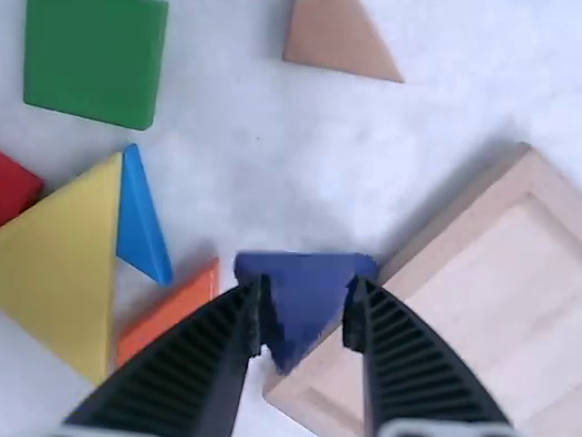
(1) Tell me if the small light-blue triangle at (142,221) is farther away than the bare-wood triangle at (335,29).
[A] Yes [B] No
Solution: [A] Yes
(2) Tell me if the point at (177,384) is farther away than the point at (271,436).
[A] Yes [B] No
Solution: [B] No
(3) Tell me if the point at (577,319) is farther away than the point at (414,30).
[A] No [B] Yes
Solution: [B] Yes
